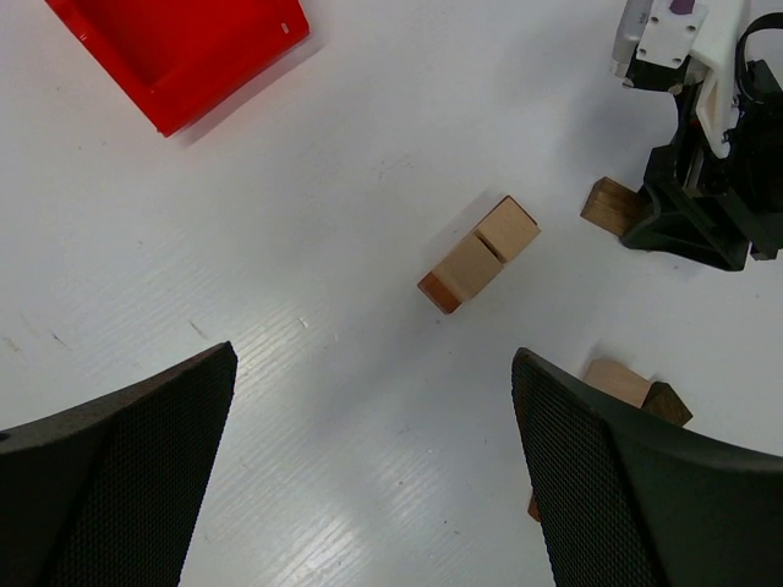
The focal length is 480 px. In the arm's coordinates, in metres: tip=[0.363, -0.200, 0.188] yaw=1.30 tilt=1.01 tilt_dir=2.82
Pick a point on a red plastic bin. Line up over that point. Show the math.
Red plastic bin: at (193, 64)
Going straight down, the gripper lands at: (360, 355)
Error right in the picture ≈ -0.108 m
Error up in the picture ≈ 0.176 m
Picture right, in the arm's axes = (cos(yaw), sin(yaw)) = (cos(1.30), sin(1.30)) = (0.267, 0.964)
Picture up, in the arm's axes = (-sin(yaw), cos(yaw)) = (-0.964, 0.267)
Move = error right * picture right + error up * picture up = -0.108 * (0.267, 0.964) + 0.176 * (-0.964, 0.267) = (-0.198, -0.057) m
Goal = tip + move = (0.363, -0.200) + (-0.198, -0.057) = (0.165, -0.257) m
Distance to move = sqrt((-0.198)^2 + (-0.057)^2) = 0.206 m
Lined up to begin with (within 0.02 m)? 0.206 >= 0.02, so no
